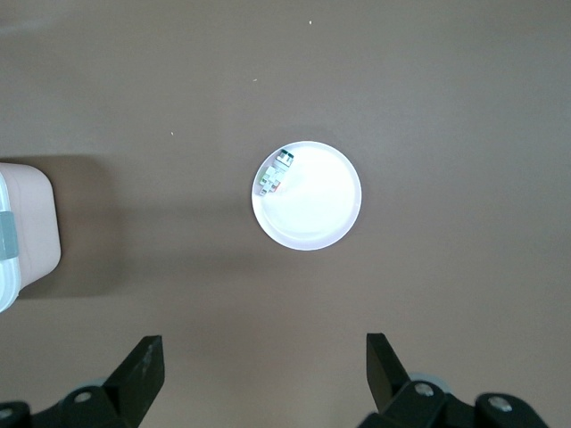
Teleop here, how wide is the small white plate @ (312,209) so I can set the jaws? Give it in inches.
Roughly 7.2 inches.
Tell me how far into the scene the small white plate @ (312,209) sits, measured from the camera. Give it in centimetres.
Its depth is about 59.9 centimetres.
